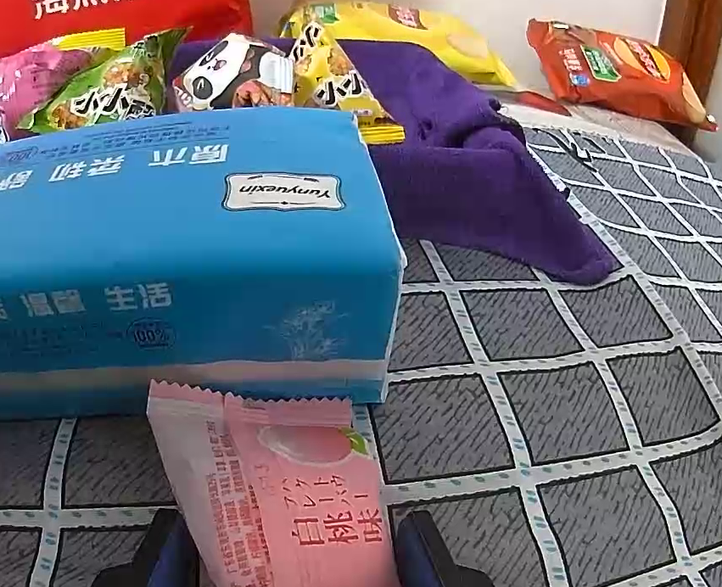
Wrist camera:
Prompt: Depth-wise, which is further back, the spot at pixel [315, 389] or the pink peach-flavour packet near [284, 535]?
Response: The spot at pixel [315, 389]

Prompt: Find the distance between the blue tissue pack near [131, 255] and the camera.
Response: 102 mm

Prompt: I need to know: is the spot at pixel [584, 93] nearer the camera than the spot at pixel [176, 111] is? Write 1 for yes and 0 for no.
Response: 0

